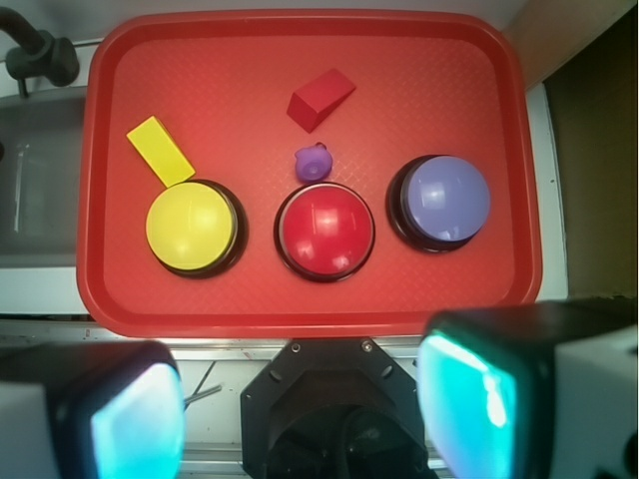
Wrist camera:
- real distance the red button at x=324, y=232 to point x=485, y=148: 7 inches.
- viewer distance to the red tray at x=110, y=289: 11 inches.
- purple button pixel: x=441, y=202
